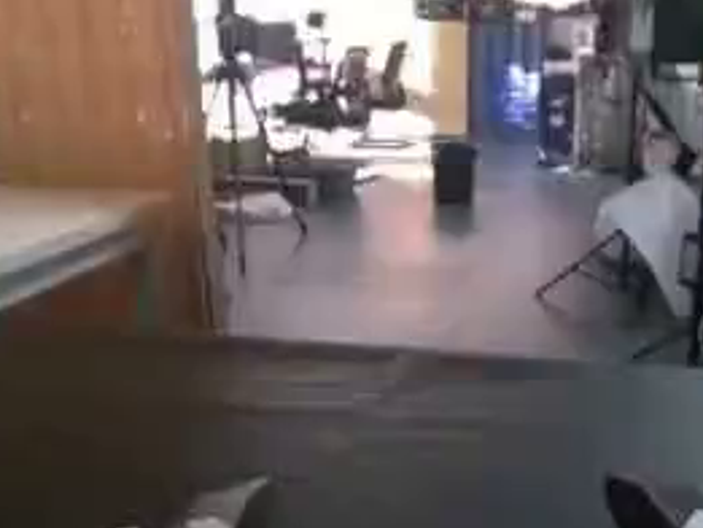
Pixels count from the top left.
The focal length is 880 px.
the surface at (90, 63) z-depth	144 centimeters
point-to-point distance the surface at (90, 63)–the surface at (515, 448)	117 centimeters
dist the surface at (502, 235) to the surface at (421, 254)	55 centimeters
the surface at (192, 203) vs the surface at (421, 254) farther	The surface at (421, 254)
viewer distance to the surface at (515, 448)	48 centimeters
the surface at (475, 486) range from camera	44 centimeters
